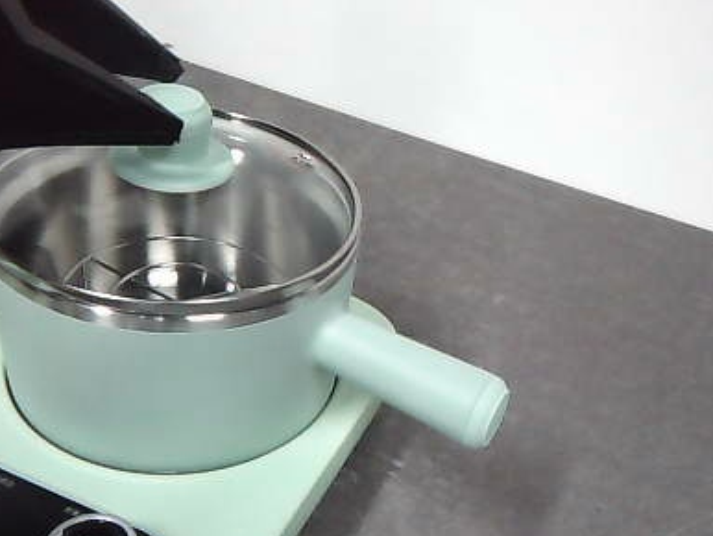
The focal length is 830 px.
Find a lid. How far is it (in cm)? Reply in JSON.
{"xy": [108, 250], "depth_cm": 39.9}
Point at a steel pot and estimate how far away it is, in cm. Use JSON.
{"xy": [181, 333], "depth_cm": 30.5}
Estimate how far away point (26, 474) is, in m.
0.343
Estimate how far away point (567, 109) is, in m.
0.702
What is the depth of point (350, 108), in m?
0.769
